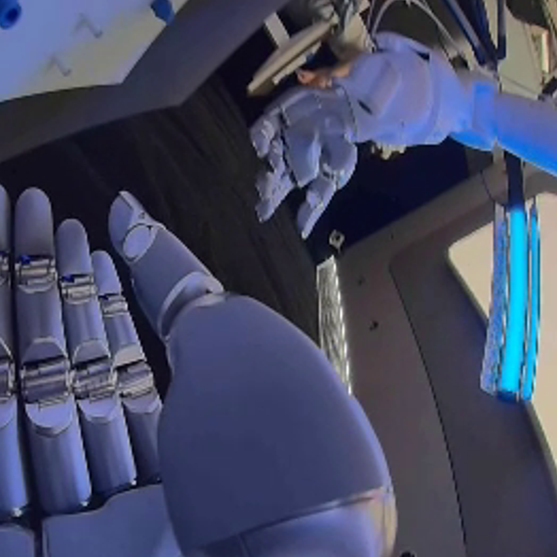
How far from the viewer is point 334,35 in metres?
1.487

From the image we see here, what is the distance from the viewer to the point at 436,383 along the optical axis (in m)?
1.660

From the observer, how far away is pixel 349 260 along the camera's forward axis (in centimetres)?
293.3

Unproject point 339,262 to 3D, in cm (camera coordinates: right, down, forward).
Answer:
(62.6, -13.4, 299.8)

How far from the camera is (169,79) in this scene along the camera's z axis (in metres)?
0.516

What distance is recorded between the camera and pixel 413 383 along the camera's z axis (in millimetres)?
1747

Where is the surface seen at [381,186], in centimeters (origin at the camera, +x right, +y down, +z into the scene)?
(105.7, -73.6, 285.1)

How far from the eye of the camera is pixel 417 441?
149.7cm

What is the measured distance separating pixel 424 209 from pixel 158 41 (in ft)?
9.756

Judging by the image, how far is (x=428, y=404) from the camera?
160.3 cm

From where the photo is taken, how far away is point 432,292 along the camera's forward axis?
83.90 inches

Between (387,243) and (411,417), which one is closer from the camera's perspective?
(411,417)

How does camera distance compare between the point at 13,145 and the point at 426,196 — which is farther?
the point at 426,196

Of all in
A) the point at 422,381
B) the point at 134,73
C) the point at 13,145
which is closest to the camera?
the point at 13,145

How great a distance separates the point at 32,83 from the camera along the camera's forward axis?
17.9 centimetres

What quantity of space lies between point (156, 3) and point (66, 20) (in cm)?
11.3

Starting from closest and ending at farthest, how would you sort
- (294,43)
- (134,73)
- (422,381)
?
(134,73)
(294,43)
(422,381)

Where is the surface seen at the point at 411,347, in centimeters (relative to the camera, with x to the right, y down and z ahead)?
(94.0, 35.5, 193.3)

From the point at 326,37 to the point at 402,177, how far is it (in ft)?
5.321

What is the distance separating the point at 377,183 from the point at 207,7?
8.996 ft

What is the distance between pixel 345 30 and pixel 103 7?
1607mm

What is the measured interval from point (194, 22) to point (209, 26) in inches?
2.63

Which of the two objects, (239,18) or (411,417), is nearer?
(239,18)
